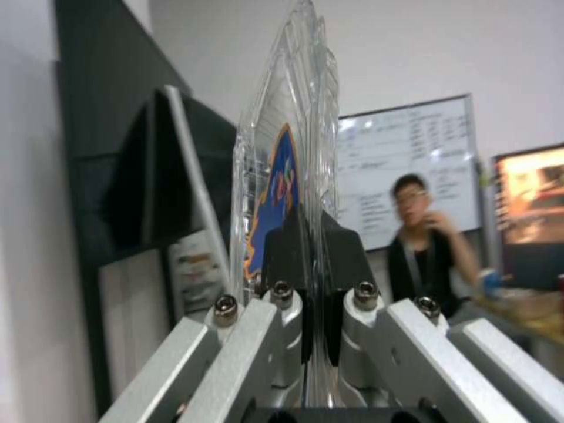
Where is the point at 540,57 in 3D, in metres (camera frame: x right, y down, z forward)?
(2.405, -1.090, 2.647)

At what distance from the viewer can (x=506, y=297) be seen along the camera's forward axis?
1.124 metres

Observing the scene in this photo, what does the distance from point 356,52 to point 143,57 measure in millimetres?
2138

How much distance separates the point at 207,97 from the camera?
106.49 inches

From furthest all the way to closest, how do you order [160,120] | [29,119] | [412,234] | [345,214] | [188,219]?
[345,214] > [412,234] > [188,219] > [160,120] > [29,119]

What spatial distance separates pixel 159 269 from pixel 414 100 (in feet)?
7.965

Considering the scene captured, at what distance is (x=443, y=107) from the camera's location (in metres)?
2.620

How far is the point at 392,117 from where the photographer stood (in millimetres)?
2596

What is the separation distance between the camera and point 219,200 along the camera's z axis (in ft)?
3.790

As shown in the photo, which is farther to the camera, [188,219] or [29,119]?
[188,219]

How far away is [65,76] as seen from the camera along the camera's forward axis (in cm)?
63.1

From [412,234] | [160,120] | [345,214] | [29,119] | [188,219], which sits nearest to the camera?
[29,119]

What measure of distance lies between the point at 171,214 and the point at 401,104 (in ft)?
7.520

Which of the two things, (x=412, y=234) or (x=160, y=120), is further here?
(x=412, y=234)

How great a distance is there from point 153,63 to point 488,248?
296.6 centimetres

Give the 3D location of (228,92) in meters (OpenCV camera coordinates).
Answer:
(-0.526, -0.858, 2.706)

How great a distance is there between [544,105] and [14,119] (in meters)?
3.751

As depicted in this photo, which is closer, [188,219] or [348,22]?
[188,219]

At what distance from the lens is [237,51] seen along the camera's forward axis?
269.8 cm

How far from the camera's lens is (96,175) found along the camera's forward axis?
2.319 ft

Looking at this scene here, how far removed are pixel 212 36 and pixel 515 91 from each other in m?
2.891

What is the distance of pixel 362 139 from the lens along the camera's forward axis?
2571mm

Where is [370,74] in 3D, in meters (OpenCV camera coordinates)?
(0.805, -0.956, 2.624)
